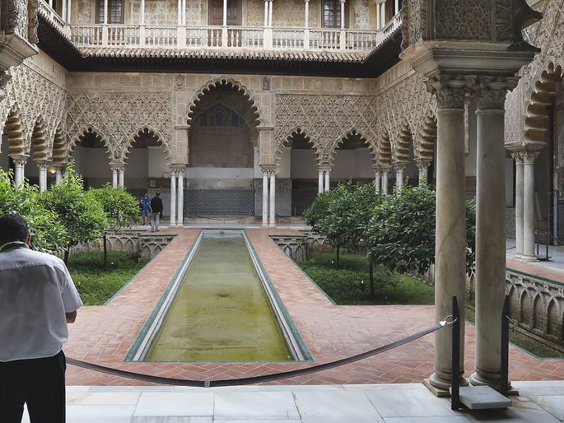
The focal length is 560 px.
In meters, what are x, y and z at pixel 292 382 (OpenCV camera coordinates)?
(0.07, 1.31, 4.39)

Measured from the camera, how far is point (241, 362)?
4908mm

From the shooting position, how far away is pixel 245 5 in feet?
69.9

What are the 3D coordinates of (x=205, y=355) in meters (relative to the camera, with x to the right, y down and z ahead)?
(-0.82, 1.50, 5.88)

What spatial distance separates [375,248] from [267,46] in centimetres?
1246

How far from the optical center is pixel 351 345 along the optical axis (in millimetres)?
5821

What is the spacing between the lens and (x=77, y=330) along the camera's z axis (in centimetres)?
597

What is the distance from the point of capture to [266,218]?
20.8 metres

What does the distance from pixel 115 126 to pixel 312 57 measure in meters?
7.24

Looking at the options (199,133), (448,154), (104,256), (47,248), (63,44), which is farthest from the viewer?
(199,133)

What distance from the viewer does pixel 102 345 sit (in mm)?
5448

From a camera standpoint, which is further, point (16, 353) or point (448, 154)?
point (448, 154)

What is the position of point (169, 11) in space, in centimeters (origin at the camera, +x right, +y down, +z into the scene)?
(-431, -757, 2085)

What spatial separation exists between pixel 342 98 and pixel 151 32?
7.26m

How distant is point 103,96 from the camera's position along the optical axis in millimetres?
19033

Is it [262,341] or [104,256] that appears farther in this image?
[104,256]

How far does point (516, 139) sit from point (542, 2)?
273cm

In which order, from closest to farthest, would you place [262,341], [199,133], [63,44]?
[262,341], [63,44], [199,133]

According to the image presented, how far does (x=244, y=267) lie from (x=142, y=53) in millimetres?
10473

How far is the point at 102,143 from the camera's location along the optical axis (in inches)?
933

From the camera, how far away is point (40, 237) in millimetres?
8968

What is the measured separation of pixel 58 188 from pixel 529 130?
32.4 ft
